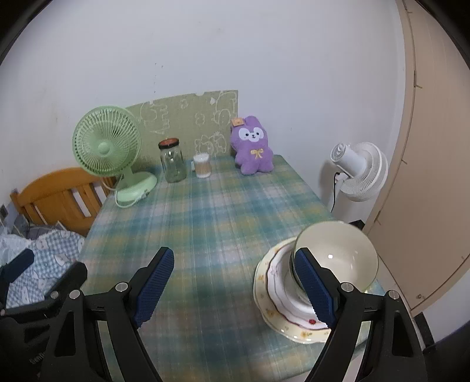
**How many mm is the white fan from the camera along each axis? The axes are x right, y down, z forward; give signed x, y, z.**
(560, -163, 625)

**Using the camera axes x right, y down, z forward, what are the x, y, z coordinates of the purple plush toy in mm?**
(53, -215, 593)

